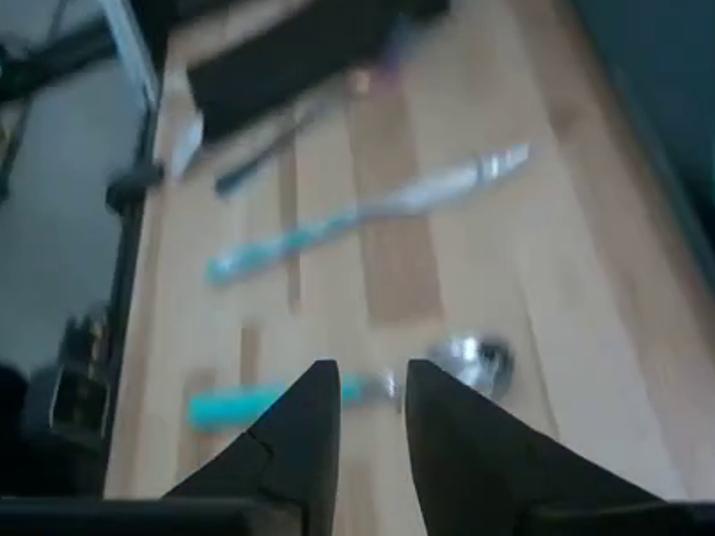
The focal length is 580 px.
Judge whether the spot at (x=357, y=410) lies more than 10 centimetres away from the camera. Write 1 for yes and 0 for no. 1
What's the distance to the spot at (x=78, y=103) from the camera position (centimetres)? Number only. 230.6
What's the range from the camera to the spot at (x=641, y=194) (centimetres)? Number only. 33.5
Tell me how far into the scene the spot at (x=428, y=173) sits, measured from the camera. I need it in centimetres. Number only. 39.4
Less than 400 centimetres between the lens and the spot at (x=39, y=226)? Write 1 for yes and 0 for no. 1
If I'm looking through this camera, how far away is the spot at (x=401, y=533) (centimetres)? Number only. 28.5
